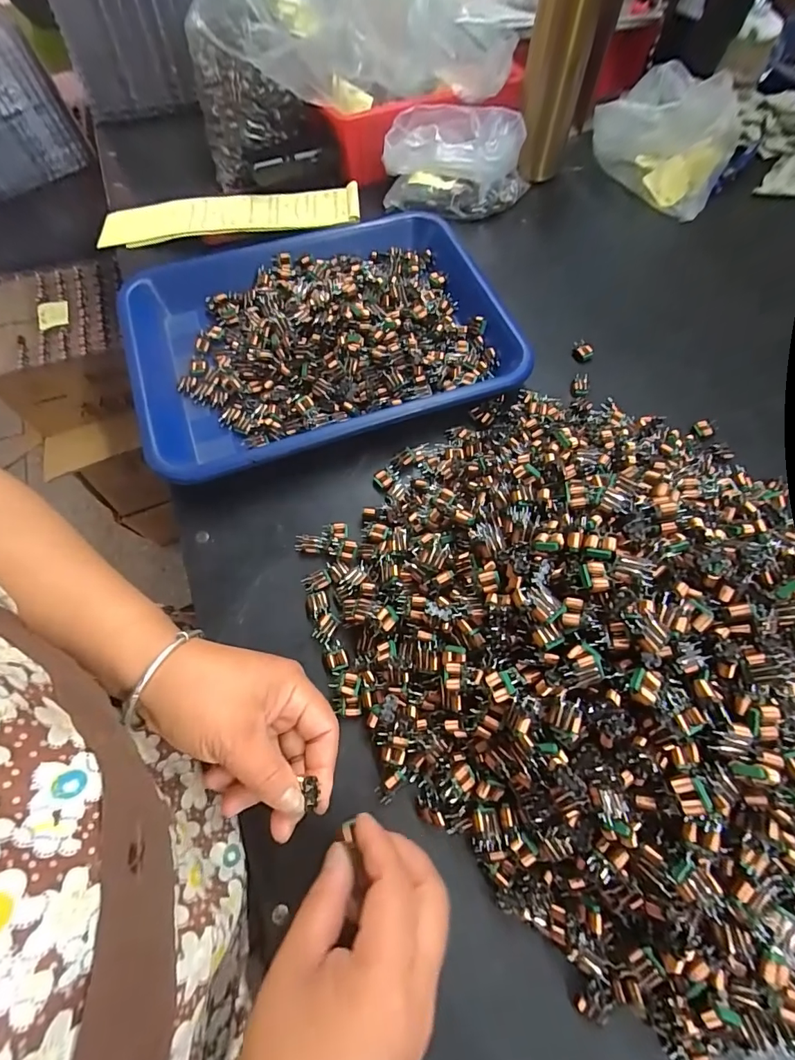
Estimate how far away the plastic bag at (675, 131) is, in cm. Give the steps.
Edge pixels: (675, 60), (675, 219)
Actual size ≈ 18.4 cm
Apparent size = 219 - 60 = 159 px
Focal length ≈ 450 px
Depth = focal length × actual size / apparent size = 450 × 18.4 / 159 = 52.1 cm
